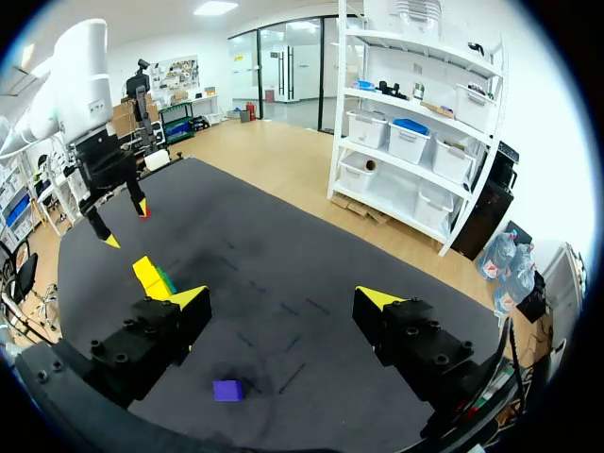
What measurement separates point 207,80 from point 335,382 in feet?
15.188

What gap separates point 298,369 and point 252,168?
2.129m

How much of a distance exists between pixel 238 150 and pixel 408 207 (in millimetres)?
2190

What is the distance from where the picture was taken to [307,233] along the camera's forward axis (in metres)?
0.419

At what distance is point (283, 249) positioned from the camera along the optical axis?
387 millimetres

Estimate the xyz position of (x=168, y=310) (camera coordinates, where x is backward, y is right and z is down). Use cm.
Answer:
(-6.5, -5.0, 3.8)

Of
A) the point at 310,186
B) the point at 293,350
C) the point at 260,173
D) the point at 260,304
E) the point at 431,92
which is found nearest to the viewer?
the point at 293,350

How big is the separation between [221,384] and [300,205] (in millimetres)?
1540

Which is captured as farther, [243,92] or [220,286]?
[243,92]

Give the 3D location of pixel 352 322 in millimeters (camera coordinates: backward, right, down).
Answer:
(-272, 98, 159)

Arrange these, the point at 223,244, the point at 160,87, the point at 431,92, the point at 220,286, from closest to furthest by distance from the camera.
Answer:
the point at 220,286 → the point at 223,244 → the point at 431,92 → the point at 160,87

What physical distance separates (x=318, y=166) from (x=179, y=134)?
2599mm

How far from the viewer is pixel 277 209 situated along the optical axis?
477mm

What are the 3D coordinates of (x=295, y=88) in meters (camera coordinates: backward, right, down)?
(-3.050, 0.113, -2.391)

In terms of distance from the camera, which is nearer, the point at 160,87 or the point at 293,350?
the point at 293,350

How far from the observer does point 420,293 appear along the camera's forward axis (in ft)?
0.973

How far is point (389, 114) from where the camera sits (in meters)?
1.346

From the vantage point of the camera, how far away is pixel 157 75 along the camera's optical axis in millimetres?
2333

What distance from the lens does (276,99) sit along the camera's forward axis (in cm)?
342.9

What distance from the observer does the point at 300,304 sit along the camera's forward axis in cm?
30.0

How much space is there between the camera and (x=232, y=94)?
12.388 ft

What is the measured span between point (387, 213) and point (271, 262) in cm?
128.1

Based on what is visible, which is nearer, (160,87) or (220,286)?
(220,286)
